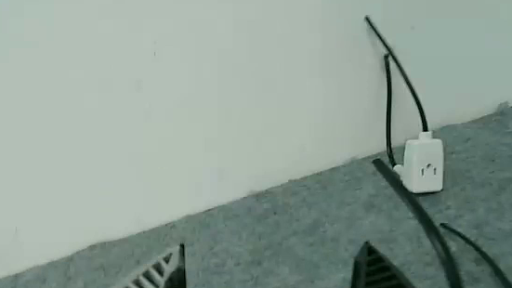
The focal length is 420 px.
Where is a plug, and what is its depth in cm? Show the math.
Position in the image: (421, 172)
Opposite edges: (419, 137), (419, 192)
Apparent size = 192 - 137 = 55 px
Physical size ≈ 5.3 cm
Depth = focal length · physical size / apparent size = 420 · 5.3 / 55 = 40.5 cm
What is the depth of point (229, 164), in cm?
46.6
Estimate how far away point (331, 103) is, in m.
0.458
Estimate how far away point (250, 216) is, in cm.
44.8
